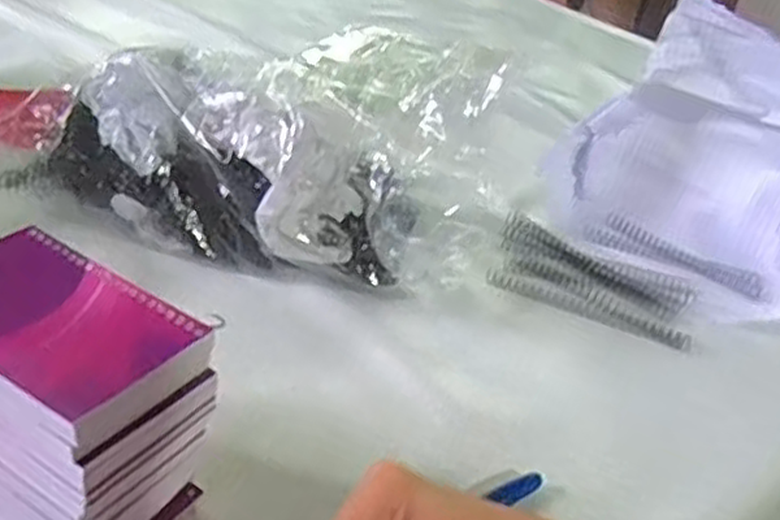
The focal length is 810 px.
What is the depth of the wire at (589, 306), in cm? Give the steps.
Opposite edges: (491, 272), (691, 341)
True size ≈ 16.6 cm
Size in pixels = √((691 - 491)² + (341 - 272)²) = 212 px
Depth = focal length × true size / size in pixels = 810 × 16.6 / 212 = 63.4 cm
